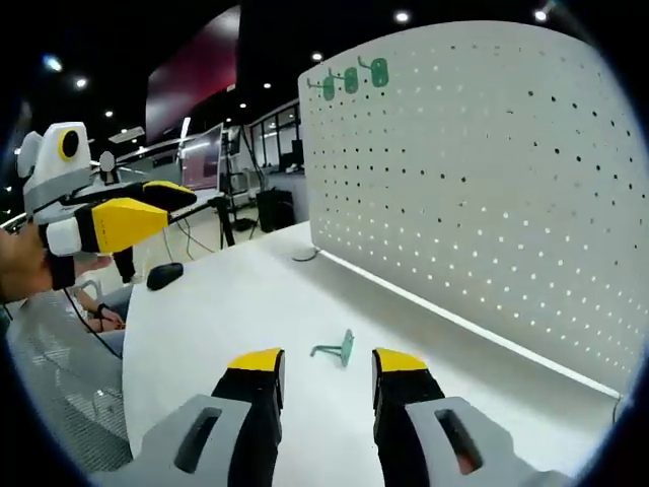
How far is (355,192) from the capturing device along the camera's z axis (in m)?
0.31

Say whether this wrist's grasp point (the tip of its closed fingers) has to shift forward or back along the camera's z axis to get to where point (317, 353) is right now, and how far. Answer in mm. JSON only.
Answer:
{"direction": "forward", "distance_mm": 93}

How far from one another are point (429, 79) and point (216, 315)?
41.7 cm

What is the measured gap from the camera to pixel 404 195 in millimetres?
248

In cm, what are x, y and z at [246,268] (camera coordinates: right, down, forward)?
(-16.4, 3.5, 41.1)

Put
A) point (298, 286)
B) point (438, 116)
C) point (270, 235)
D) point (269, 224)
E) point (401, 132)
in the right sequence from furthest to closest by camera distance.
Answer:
point (269, 224), point (270, 235), point (298, 286), point (401, 132), point (438, 116)

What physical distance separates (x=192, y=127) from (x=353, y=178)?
215.22 inches

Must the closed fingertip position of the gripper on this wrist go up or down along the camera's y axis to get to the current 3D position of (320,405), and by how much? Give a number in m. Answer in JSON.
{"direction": "down", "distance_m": 0.088}

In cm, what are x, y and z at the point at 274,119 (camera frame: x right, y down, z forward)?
(-138.4, -339.0, 463.4)

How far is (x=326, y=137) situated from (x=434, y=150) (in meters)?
0.19

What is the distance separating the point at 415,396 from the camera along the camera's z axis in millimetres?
61

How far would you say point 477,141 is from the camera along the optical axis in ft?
0.50

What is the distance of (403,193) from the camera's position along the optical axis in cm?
24.9

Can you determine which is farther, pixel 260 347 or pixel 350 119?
pixel 350 119

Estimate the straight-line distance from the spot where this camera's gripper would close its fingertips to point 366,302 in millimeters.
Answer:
175

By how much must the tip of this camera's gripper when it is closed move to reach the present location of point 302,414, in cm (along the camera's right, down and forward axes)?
(-3.5, 9.4, 2.6)

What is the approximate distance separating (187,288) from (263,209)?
2446mm

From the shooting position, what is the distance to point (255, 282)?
361 millimetres

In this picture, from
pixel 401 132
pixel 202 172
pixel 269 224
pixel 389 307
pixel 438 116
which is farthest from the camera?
pixel 269 224

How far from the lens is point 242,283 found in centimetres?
36.1

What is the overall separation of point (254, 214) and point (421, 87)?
395.3cm

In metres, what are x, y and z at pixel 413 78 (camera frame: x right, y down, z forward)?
(0.096, -0.196, 0.169)

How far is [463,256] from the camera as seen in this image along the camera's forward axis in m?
0.21

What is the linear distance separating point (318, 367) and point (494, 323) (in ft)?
0.70

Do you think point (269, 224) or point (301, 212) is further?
point (269, 224)

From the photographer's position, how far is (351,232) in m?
0.35

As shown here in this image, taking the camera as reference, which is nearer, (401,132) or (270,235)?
(401,132)
